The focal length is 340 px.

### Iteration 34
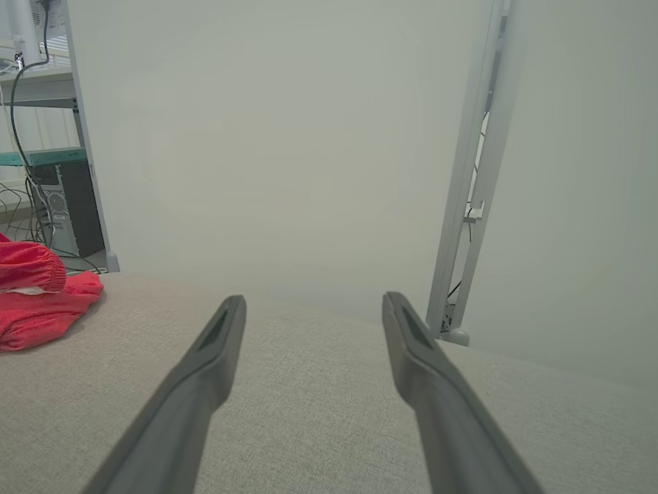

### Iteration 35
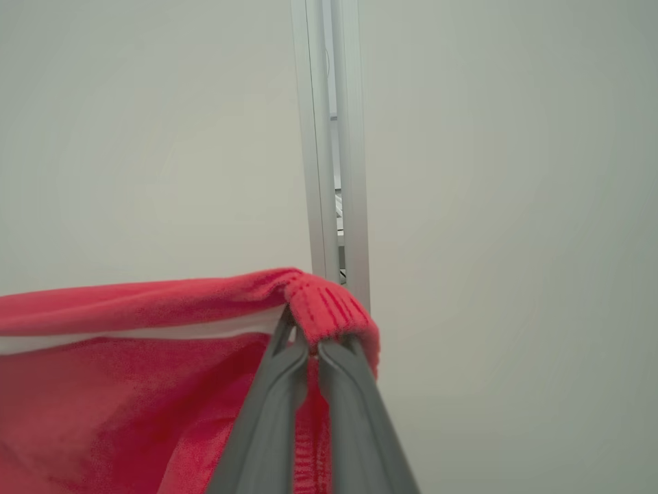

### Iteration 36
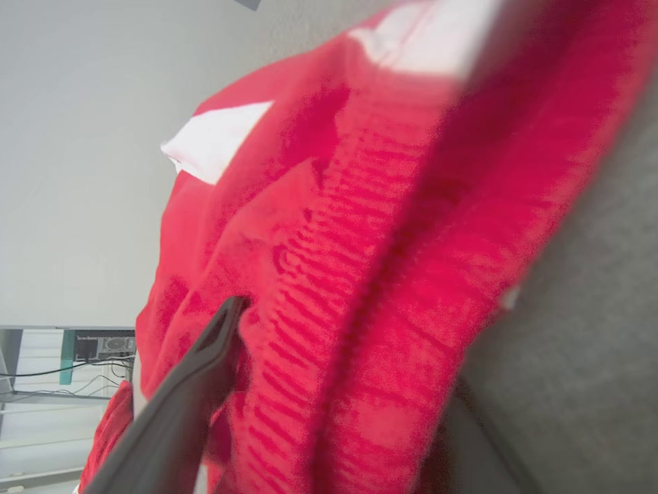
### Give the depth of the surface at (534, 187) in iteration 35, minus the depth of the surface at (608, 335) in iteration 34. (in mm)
-212 mm

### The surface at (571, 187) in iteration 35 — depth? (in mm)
about 359 mm

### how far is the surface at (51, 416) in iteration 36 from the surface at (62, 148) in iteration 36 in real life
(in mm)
about 2326 mm

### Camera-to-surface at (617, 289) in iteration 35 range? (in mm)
about 357 mm

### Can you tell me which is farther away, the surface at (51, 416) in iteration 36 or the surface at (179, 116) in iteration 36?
the surface at (51, 416) in iteration 36

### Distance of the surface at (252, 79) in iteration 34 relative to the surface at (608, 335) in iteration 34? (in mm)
about 812 mm

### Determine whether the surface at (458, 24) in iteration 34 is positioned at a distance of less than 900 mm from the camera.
yes

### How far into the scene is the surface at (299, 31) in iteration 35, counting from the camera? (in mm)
about 385 mm

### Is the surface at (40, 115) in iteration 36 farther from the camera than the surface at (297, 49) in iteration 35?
yes

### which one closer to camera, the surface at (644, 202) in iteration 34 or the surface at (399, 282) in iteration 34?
the surface at (644, 202) in iteration 34

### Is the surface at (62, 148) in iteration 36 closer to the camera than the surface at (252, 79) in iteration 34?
yes

